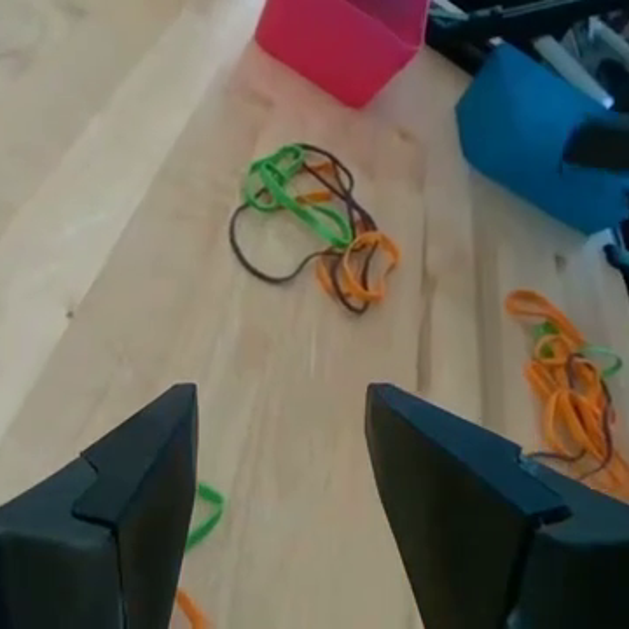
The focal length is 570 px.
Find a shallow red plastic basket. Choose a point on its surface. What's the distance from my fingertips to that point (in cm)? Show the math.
Where the fingertips would meet: pixel (284, 419), depth ≈ 11.0 cm
Shallow red plastic basket: pixel (345, 41), depth ≈ 43.5 cm
Forward = object depth - fingertip depth = 43.5 - 11.0 = 32.5 cm
Right of the fingertips ≈ 7.7 cm
Down from the fingertips ≈ -23.5 cm
Total distance = sqrt(forward^2 + right^2 + down^2) = sqrt(32.5^2 + 7.7^2 + (-23.5)^2) = 40.8 cm
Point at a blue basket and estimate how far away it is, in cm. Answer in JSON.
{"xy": [519, 107], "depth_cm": 47.1}
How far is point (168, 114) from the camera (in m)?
0.361
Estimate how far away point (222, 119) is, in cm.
38.5
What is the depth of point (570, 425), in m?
0.368
